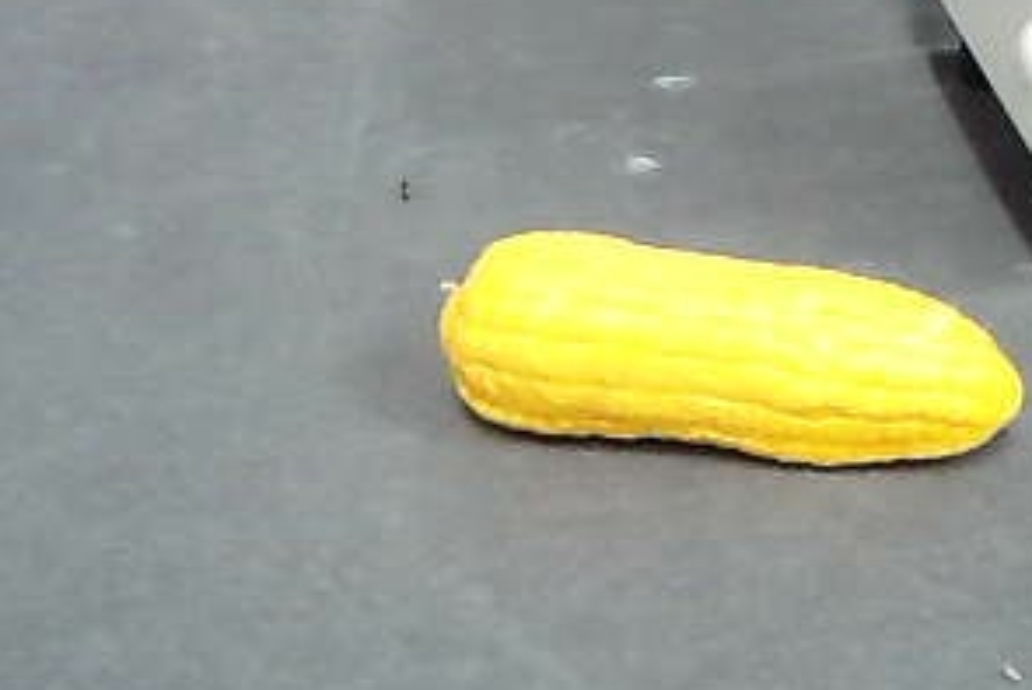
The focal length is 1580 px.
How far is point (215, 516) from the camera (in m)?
0.357
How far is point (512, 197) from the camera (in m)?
0.496
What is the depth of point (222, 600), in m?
0.332
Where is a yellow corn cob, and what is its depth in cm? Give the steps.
Pixel: (578, 334)
Edge pixels: (441, 319), (1018, 386)
Apparent size = sqrt((1018 - 441)**2 + (386 - 319)**2) = 581 px
Actual size ~ 13.4 cm
Depth = focal length * actual size / apparent size = 1580 * 13.4 / 581 = 36.4 cm
